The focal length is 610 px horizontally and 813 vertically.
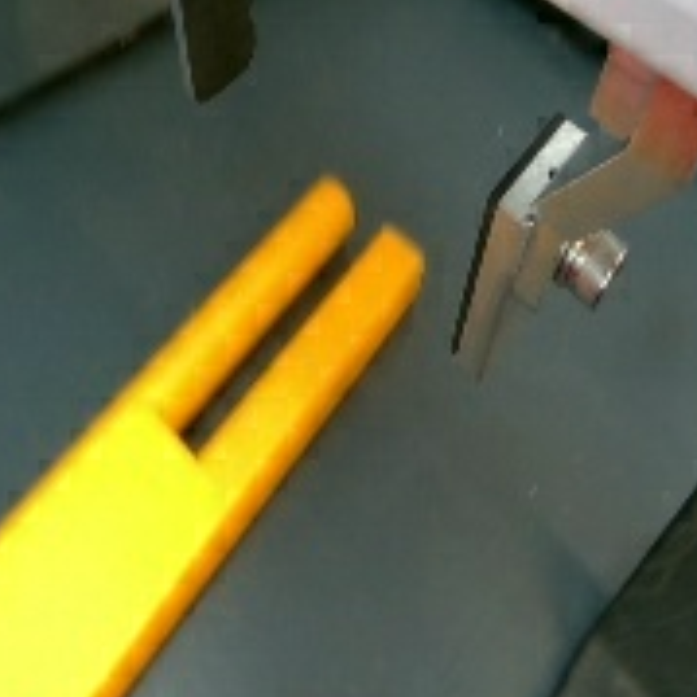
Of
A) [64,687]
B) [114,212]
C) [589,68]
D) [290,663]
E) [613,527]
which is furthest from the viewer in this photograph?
[589,68]

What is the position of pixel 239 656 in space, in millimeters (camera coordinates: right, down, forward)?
(-25, 52, 138)

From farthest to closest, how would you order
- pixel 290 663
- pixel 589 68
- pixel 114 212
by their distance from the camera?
pixel 589 68, pixel 114 212, pixel 290 663

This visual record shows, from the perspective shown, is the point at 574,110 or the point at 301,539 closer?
the point at 301,539

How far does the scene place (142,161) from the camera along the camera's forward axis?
0.20m

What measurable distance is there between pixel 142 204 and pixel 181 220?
14 mm

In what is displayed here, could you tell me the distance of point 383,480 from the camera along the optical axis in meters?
0.16

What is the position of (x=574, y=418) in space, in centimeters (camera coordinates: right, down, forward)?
(6.2, 1.4, 17.3)

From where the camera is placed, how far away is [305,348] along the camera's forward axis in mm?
156

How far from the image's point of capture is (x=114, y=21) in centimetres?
21.0

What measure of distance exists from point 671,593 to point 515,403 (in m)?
0.05

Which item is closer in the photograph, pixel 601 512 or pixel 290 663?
pixel 290 663

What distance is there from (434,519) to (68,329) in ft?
0.36

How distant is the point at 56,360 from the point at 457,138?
0.14 meters

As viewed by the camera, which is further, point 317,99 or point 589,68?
point 589,68

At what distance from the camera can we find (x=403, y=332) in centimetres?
18.0

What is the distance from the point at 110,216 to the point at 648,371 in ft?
0.55

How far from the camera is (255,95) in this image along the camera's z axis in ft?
0.71

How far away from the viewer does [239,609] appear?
142 mm

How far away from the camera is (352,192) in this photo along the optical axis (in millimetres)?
201

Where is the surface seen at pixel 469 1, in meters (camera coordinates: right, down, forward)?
(0.051, -0.110, 0.253)

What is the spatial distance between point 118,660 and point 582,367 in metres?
0.14

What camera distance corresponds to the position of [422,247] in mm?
194
